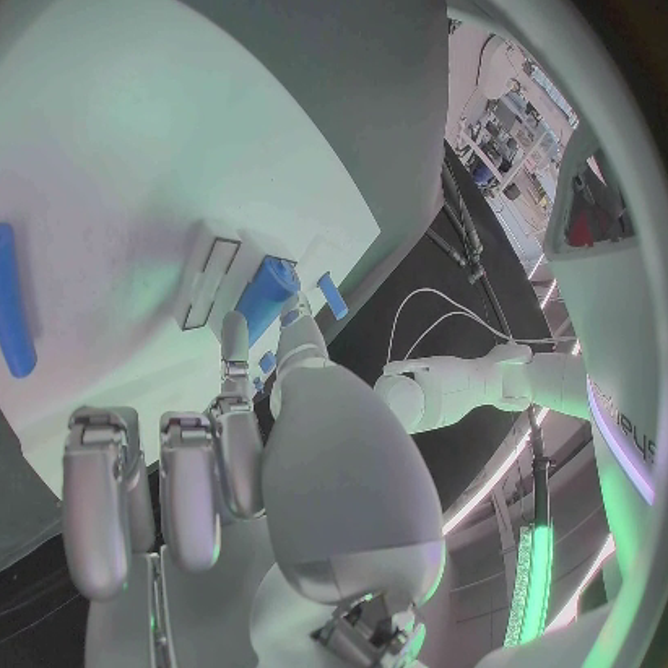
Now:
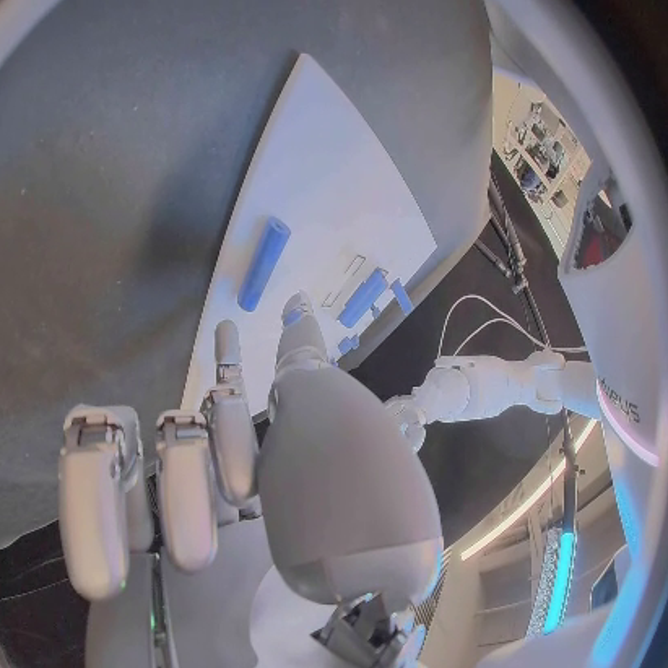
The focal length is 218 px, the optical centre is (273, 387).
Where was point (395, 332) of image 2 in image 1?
[342, 334]
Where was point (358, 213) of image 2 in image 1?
[208, 170]
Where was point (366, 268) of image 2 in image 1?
[252, 265]
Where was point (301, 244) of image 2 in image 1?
[92, 250]
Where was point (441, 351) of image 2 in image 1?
[391, 354]
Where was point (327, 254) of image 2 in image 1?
[165, 252]
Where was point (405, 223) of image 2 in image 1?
[324, 192]
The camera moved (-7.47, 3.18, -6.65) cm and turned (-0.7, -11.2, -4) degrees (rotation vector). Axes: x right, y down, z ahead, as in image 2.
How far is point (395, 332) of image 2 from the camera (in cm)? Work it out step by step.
In image 1: (342, 334)
Lens distortion: too large to triangulate
Depth ~ 77.6 cm
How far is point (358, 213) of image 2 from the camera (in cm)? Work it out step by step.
In image 1: (208, 170)
Lens distortion: too large to triangulate
Depth ~ 14.3 cm
